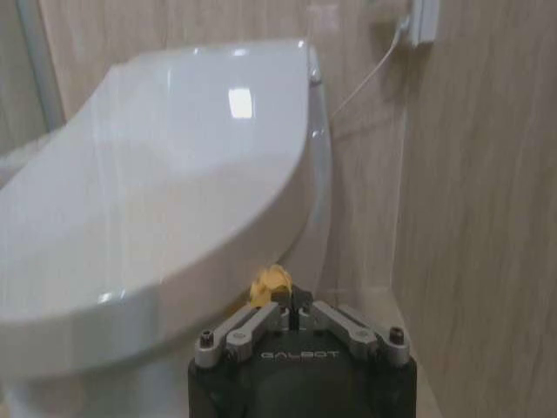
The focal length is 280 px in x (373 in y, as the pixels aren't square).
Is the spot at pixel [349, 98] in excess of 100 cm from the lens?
no
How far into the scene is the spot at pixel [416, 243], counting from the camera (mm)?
~702 mm
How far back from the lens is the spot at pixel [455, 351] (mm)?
~522 mm
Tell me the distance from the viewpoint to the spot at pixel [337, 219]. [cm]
~80.7 cm
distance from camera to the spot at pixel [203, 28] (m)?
~0.752 m
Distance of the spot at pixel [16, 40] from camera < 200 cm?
yes
